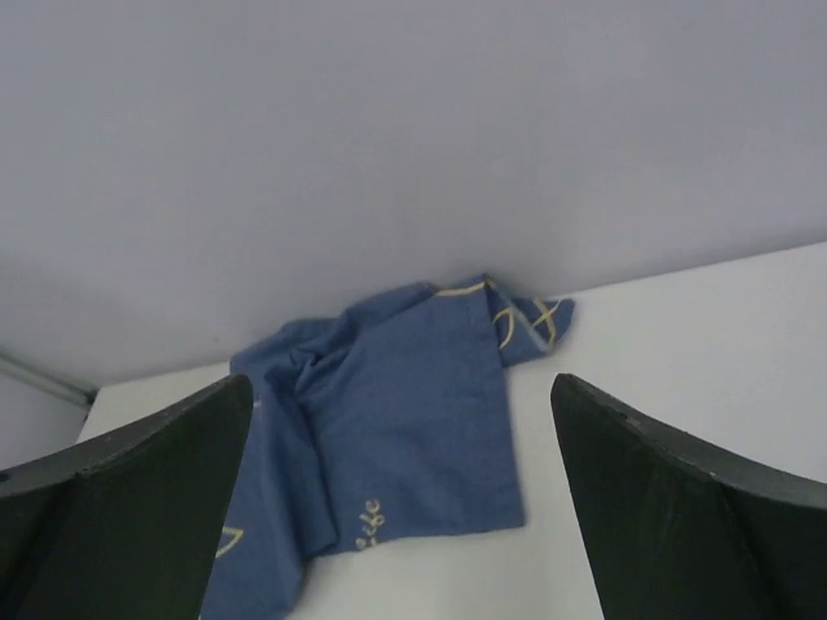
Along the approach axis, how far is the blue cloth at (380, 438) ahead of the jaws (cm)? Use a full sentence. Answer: Projected onto the approach axis, the distance from the fingertips to the blue cloth comes to 14.5 centimeters.
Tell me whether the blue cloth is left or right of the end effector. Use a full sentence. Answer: Relative to my fingers, the blue cloth is on my left.
